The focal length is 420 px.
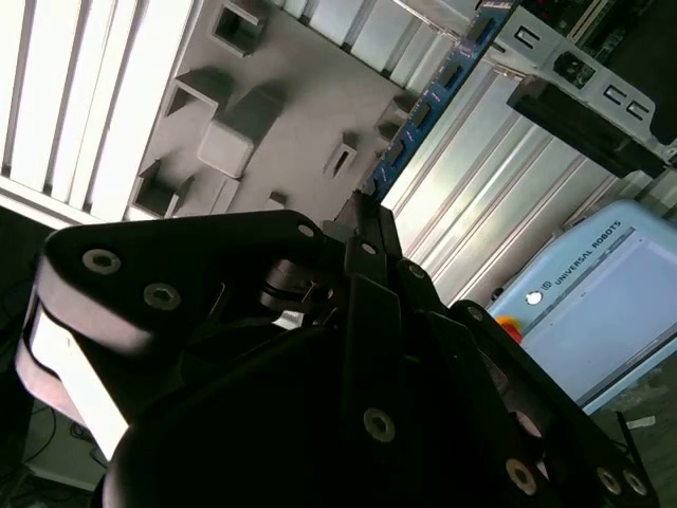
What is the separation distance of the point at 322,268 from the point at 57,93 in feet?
1.261

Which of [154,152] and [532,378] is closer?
[532,378]

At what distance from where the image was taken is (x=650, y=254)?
398mm

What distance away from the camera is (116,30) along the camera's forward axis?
13.42 inches

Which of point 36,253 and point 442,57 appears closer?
point 442,57

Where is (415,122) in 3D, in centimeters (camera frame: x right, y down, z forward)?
(3.1, -5.2, 16.8)

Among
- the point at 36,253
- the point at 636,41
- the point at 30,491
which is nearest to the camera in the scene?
the point at 636,41

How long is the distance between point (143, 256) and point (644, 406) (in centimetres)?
216.4

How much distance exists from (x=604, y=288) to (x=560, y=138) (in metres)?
0.248

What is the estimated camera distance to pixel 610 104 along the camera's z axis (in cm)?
20.0

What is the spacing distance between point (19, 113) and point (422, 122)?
39.6cm

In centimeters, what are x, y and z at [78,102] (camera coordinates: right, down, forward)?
(-23.2, -13.4, 37.2)

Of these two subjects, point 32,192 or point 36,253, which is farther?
point 36,253

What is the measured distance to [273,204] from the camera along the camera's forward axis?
15.71 inches

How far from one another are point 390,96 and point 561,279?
9.52 inches

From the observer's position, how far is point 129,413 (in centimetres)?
6.4

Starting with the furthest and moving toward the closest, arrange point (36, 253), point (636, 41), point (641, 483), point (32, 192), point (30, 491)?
point (30, 491), point (36, 253), point (32, 192), point (636, 41), point (641, 483)

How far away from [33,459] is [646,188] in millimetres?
2376

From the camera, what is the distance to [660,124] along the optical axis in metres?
0.212

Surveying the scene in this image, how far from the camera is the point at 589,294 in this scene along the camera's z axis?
42.4 cm

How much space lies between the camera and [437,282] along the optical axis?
46.3cm

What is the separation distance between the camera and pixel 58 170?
0.408 meters

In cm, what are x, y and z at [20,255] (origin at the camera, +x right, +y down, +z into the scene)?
(-107.1, 1.4, 140.0)
